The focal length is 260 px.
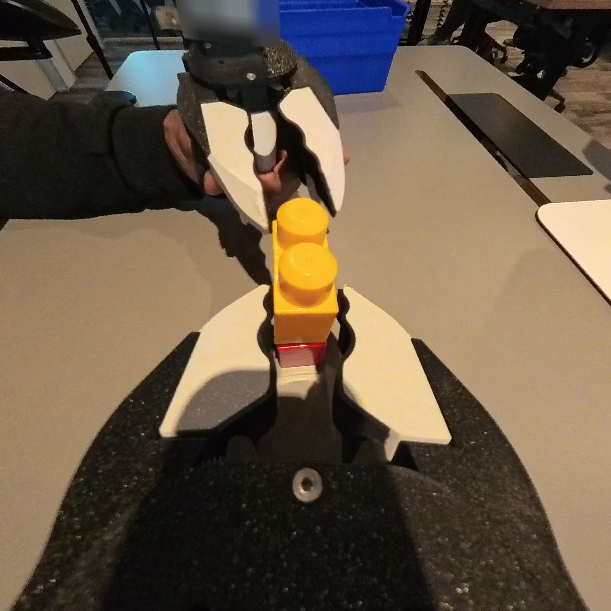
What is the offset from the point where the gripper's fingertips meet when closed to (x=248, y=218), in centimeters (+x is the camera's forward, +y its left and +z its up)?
(0.7, 3.3, 4.0)

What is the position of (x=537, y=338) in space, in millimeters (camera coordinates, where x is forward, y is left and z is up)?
(207, -188, -27)

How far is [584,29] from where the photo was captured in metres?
1.55

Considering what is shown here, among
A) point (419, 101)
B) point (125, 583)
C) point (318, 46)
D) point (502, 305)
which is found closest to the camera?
point (125, 583)

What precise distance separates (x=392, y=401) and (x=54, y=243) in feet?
1.12

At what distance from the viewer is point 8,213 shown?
0.26 metres

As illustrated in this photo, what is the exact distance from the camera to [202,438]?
0.198 feet

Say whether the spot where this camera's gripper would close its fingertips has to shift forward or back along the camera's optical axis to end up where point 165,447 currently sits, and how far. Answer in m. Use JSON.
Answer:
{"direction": "back", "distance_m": 0.085}

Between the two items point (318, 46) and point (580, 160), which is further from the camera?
point (318, 46)

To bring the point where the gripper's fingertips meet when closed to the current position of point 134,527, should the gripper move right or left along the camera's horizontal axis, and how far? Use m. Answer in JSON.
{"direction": "left", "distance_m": 0.028}

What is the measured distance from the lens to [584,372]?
192 mm

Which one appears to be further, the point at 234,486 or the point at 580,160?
the point at 580,160

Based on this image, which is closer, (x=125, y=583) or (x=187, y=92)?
(x=125, y=583)

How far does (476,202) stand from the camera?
0.979ft

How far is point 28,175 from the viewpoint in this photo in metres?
0.24

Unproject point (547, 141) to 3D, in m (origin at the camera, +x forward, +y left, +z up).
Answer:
(0.376, -0.355, 0.240)

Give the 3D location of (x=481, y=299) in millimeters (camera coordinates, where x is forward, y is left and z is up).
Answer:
(226, -155, 5)

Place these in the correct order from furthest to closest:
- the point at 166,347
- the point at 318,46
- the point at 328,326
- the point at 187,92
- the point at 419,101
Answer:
the point at 419,101
the point at 318,46
the point at 166,347
the point at 187,92
the point at 328,326

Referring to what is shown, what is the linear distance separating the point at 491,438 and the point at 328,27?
534 mm

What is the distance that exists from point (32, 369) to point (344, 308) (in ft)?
0.76

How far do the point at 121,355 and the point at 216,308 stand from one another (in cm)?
7.7

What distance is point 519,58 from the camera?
114.76 inches

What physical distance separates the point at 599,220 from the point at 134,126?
0.48 m

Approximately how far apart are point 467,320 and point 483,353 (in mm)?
30

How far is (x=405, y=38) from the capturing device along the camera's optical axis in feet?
10.65

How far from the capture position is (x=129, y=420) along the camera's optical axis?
63mm

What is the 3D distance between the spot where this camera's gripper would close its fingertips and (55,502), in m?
0.19
